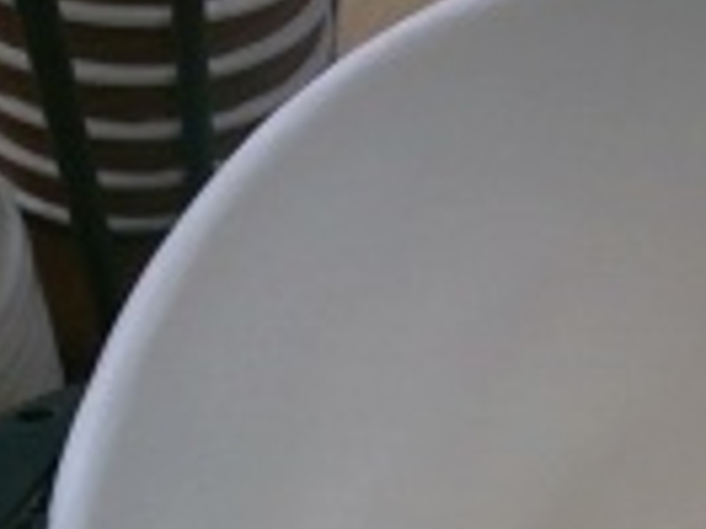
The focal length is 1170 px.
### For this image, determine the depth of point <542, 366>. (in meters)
0.100

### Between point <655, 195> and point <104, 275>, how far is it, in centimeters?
16.5

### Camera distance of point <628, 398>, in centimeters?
10.2

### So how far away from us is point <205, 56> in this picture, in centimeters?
24.6

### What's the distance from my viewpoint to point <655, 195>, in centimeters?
9.1

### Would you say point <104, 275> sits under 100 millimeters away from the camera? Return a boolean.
False

